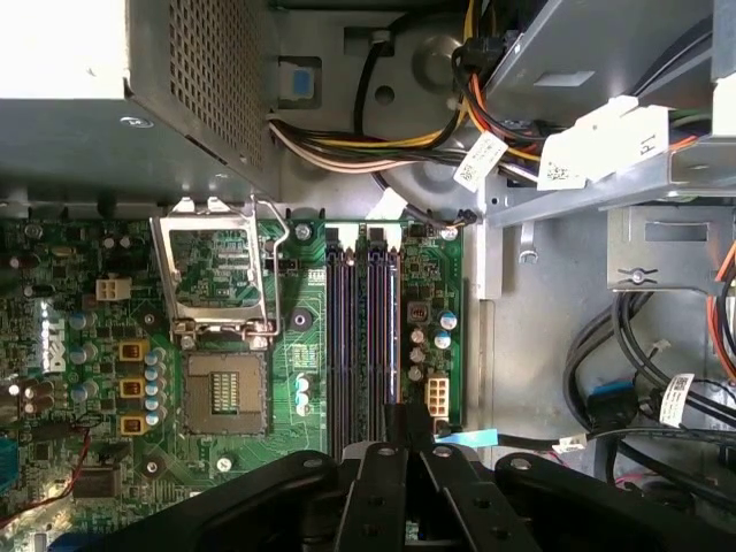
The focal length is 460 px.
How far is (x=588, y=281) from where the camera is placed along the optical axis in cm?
24.4

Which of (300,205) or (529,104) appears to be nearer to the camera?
(529,104)

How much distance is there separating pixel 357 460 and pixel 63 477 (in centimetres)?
19.3

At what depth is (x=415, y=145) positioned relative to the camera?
0.223 metres

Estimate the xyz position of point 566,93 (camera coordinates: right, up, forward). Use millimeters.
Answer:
(78, 74, 179)

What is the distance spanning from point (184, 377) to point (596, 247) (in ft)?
0.734

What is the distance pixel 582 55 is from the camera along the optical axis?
0.479 ft

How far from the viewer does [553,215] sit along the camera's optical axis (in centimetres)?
15.6

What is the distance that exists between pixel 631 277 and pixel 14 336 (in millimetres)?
288

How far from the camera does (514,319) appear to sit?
24.4cm

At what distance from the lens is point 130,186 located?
0.180 meters

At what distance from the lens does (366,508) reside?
8.6cm

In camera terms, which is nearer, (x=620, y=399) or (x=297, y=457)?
(x=297, y=457)

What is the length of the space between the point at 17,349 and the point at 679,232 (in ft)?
1.013

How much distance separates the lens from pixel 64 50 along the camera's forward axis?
80 mm

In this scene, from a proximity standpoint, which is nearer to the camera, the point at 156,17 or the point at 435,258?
the point at 156,17

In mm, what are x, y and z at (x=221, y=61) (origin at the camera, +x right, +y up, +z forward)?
(-45, 66, 136)
